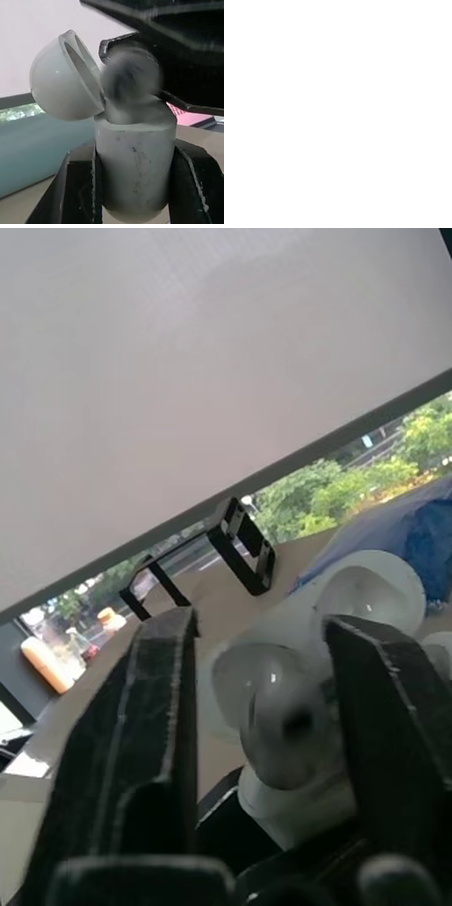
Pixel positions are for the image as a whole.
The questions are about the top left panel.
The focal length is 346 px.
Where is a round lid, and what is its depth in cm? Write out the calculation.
Pixel: (61, 77)
Endpoints: (44, 47), (88, 118)
Span in the image = sqrt((88 - 44)^2 + (118 - 47)^2) = 84 px
Real span: about 1.8 cm
Distance from the camera = focal length * real span / span in the image = 346 * 1.8 / 84 = 7.4 cm
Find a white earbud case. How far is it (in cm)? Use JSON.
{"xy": [130, 178], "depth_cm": 8.0}
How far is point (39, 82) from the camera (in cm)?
7.7
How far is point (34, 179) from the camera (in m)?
0.452
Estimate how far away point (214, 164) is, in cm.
7.6
